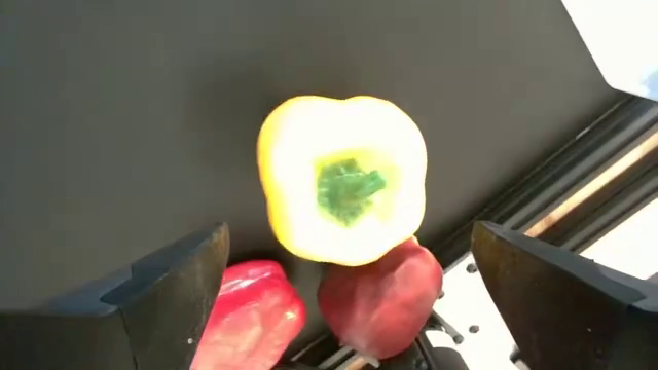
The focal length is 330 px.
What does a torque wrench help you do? It lets you tighten a bolt or nut to a specific amount of turning force.
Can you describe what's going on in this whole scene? A camera looks past two dark gripper fingers at a yellow bell pepper, so brightly lit that its middle is nearly white, against a dark grey surface. Two red items of produce sit near it at the bottom. On the right there are dark rails and a bright white area with small dark spots.
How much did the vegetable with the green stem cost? The photo doesn't show any price, so I can't tell.
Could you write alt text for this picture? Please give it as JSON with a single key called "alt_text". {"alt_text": "A brightly lit yellow bell pepper with a green stem on a dark surface, next to red produce, with dark gripper fingers at the lower edges."}
Estimate the camera's range to the spot at (243, 189). Tell me briefly. Close to 21.0 centimetres.
